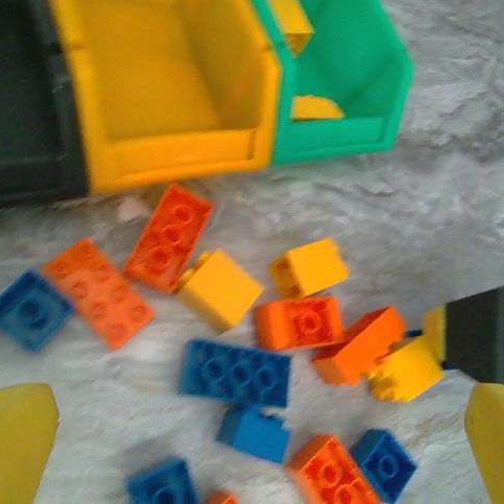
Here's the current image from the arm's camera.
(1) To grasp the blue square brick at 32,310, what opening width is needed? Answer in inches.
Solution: 1.3 inches.
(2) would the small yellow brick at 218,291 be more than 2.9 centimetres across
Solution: Yes.
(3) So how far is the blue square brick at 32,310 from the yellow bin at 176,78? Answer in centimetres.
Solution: 20.2 centimetres.
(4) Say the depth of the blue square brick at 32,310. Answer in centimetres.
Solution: 21.5 centimetres.
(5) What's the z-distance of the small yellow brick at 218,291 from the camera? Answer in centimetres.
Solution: 24.4 centimetres.
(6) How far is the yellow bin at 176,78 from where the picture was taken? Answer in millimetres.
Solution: 317 millimetres.
